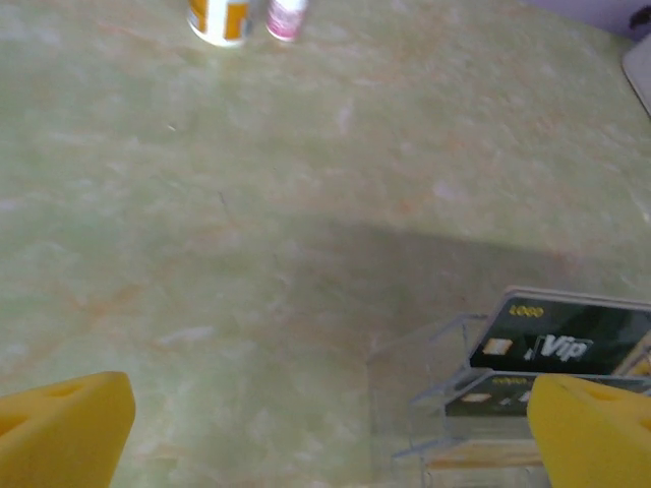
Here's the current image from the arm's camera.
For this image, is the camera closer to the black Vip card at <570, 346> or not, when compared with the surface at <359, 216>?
Yes
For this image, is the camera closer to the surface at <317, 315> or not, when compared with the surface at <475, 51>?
Yes
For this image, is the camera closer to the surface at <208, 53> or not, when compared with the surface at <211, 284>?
No
